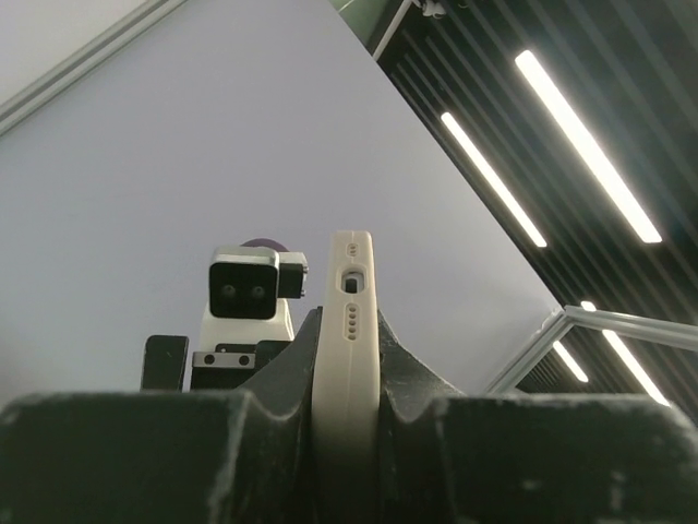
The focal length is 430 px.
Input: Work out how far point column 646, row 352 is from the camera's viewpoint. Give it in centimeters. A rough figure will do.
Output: Approximately 339 centimeters.
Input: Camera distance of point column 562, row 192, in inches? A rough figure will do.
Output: Approximately 107 inches.
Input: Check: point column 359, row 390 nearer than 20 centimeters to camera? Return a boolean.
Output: True
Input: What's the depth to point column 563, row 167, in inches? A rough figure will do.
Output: Approximately 100 inches.
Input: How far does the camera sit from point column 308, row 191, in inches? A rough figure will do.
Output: Approximately 35 inches.
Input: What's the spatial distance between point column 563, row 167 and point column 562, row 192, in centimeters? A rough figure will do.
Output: Approximately 22 centimeters.
